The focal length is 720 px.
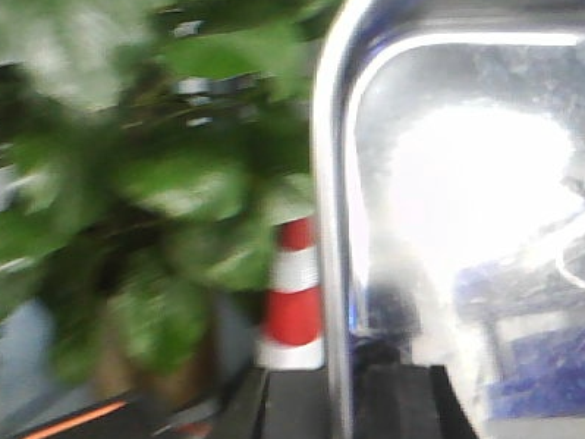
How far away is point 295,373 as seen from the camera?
4.36 inches

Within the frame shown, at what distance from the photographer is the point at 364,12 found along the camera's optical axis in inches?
4.58

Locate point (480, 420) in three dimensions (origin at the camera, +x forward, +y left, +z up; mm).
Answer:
(165, -43, -46)

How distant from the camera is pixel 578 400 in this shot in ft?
0.55

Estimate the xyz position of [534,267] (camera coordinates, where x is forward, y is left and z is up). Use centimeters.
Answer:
(16.1, -5.4, -1.1)

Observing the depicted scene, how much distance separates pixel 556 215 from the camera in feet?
0.53

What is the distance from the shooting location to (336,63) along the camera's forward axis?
115 mm

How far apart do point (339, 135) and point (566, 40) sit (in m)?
0.07

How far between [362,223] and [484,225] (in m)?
0.03

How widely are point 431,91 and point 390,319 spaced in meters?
0.05

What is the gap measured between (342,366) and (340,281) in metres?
0.01

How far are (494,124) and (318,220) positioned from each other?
61 mm

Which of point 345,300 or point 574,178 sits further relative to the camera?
point 574,178

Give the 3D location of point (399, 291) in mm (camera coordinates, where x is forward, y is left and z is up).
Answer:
(152, -22, -15)

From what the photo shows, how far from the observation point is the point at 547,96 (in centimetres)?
15.8

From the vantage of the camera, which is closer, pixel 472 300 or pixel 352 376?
pixel 352 376

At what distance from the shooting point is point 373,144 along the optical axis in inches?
5.92

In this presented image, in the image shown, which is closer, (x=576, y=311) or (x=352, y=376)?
(x=352, y=376)

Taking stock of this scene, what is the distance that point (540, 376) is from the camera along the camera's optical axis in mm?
165

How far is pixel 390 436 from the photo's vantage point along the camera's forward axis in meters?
0.10

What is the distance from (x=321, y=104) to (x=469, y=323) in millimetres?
67
